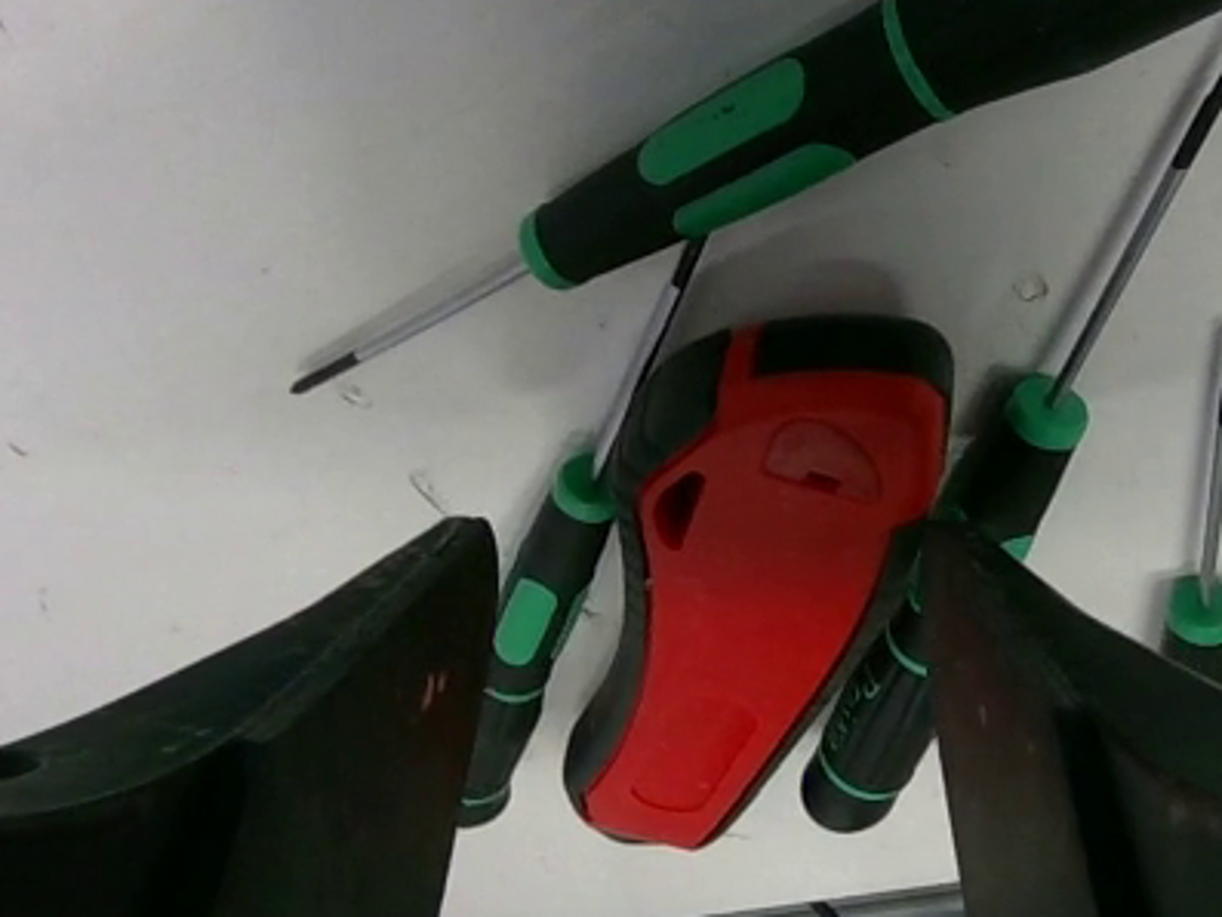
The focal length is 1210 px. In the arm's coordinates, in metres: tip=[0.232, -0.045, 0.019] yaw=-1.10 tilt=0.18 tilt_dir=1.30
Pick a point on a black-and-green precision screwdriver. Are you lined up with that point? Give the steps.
Black-and-green precision screwdriver: pixel (552, 567)
Spot straight below the gripper: (703, 539)
Gap right in the picture ~ -0.024 m
Gap up in the picture ~ -0.021 m
Picture right, in the arm's axes = (cos(yaw), sin(yaw)) = (cos(-1.10), sin(-1.10)) = (0.454, -0.891)
Picture up, in the arm's axes = (-sin(yaw), cos(yaw)) = (0.891, 0.454)
Move = gap right * picture right + gap up * picture up = -0.024 * (0.454, -0.891) + (-0.021) * (0.891, 0.454) = (-0.030, 0.012) m
New position = tip + move = (0.232, -0.045) + (-0.030, 0.012) = (0.202, -0.033) m
Length of the move = sqrt((-0.030)**2 + 0.012**2) = 0.032 m
Lined up (within 0.02 m)? 0.032 >= 0.02, so no
